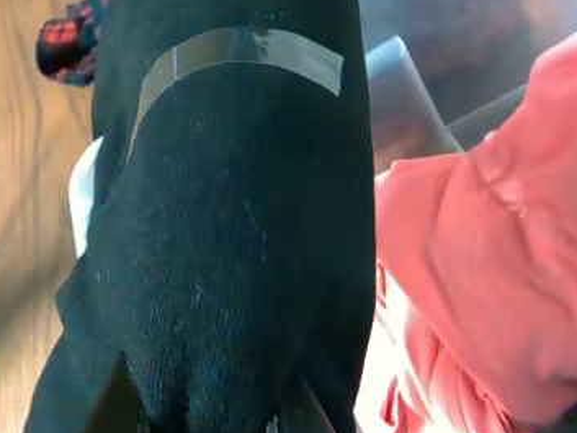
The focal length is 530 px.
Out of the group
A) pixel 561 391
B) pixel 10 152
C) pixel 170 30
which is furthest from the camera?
pixel 10 152

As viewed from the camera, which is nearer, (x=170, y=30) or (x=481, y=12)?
(x=170, y=30)

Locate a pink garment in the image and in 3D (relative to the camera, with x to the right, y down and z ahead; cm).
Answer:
[559,231], at (11.3, 0.6, 24.3)

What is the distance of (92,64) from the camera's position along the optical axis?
19.80 inches

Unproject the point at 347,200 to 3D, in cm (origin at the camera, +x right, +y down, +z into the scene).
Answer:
(1.0, -0.3, 10.1)

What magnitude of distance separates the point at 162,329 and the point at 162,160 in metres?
0.029

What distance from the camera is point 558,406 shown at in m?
0.241

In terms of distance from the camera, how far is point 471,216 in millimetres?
269

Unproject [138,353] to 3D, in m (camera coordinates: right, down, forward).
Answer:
(-0.023, 0.021, 0.078)

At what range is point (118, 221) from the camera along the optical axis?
92mm

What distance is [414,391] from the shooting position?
25.9cm

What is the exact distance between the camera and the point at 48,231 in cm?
45.6

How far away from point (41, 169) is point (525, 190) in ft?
1.393

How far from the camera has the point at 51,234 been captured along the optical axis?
45.4 centimetres

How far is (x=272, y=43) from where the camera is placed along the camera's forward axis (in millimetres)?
103

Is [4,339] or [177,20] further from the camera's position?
[4,339]

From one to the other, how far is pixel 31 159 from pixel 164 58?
47.0 centimetres

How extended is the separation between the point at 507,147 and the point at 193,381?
0.774ft
